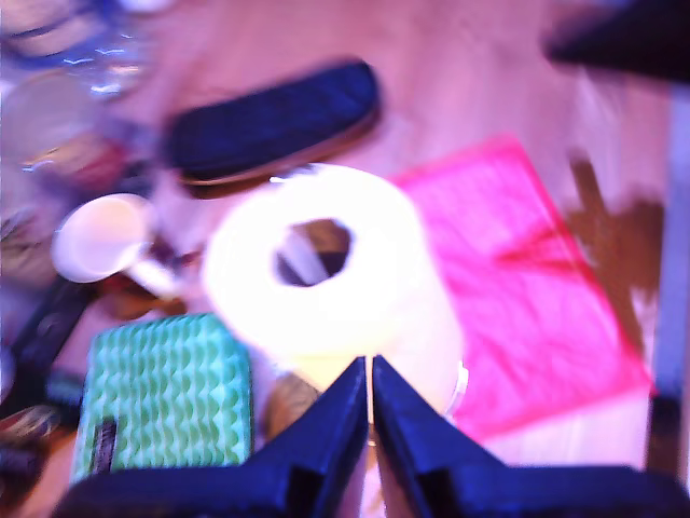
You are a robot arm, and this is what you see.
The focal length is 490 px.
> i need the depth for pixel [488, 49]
21.1 in.
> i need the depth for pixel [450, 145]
19.5 in.
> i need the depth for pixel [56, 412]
15.9 in.
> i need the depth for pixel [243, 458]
14.6 in.
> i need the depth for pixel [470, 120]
19.8 in.
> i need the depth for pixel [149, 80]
23.7 in.
